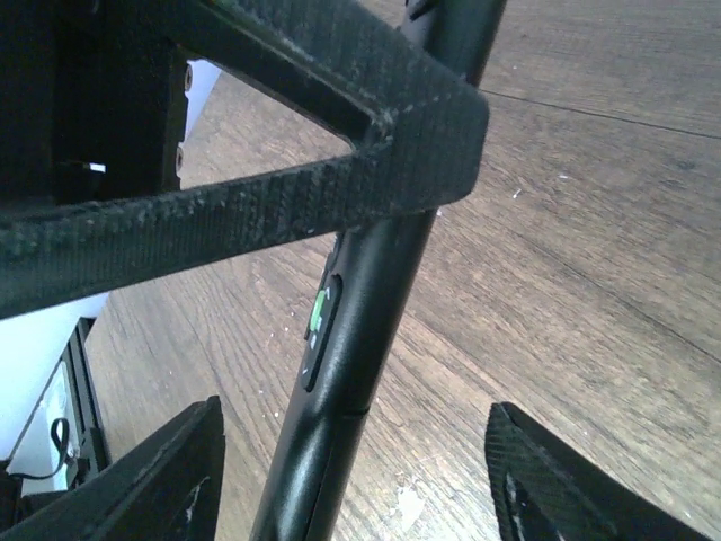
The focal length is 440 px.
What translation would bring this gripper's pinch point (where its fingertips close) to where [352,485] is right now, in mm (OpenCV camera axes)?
(-5, 91, 161)

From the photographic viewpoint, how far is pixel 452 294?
0.804 ft

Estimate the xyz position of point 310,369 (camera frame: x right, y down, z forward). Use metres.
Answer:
(-0.009, 0.018, 0.079)

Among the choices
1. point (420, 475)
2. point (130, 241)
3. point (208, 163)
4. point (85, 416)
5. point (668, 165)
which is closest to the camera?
point (130, 241)

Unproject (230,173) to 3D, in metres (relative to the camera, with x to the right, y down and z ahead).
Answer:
(-0.132, -0.101, 0.453)

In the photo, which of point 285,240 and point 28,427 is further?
point 28,427

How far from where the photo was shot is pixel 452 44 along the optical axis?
0.214ft

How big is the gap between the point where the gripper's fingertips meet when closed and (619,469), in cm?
13.7

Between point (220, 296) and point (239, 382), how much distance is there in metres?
0.09

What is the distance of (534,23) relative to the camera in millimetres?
254

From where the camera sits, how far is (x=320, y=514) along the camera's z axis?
80mm

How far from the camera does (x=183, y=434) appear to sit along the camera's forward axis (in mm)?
76

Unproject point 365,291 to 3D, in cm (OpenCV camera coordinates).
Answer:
(0.1, 0.3, 7.3)

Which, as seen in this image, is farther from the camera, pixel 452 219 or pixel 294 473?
pixel 452 219

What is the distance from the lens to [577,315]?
199 millimetres

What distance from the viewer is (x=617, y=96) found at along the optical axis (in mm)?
212

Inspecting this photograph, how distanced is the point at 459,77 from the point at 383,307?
0.125 ft

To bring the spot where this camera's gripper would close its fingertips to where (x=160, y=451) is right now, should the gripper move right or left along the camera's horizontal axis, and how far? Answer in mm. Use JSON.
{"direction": "left", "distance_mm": 33}

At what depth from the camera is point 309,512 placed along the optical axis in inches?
3.13

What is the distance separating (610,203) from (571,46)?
9.6 cm

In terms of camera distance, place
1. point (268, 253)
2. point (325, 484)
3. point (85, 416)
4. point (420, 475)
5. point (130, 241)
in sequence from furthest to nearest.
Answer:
point (85, 416) > point (268, 253) > point (420, 475) > point (325, 484) > point (130, 241)

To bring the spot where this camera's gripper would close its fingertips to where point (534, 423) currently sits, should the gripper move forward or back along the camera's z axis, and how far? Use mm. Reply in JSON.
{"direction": "back", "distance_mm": 17}

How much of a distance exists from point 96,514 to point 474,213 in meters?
0.23

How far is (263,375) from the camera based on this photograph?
1.097 feet

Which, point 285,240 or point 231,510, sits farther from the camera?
point 231,510

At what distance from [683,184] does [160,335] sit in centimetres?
45.7

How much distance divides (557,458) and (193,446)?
6.0cm
